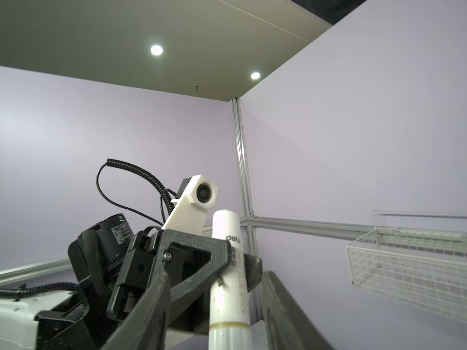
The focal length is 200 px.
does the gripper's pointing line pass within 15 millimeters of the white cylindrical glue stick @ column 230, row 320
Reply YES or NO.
NO

